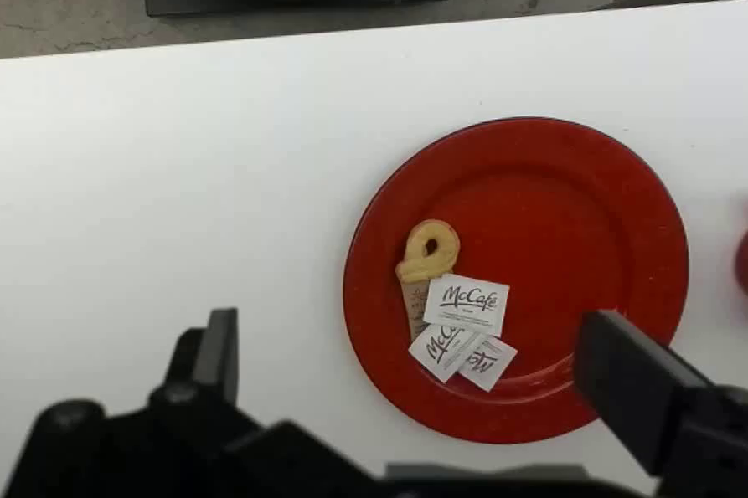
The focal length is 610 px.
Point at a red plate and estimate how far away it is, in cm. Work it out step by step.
Location: (553, 203)
Edge pixels: (390, 401), (633, 153)
Apparent size = sqrt((633 - 390)**2 + (401 - 153)**2) = 347 px
Actual size ~ 26.3 cm
Distance from the camera = focal length * actual size / apparent size = 610 * 26.3 / 347 = 46.2 cm
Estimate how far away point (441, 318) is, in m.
0.49
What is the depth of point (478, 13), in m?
1.36
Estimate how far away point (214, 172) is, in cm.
48.1
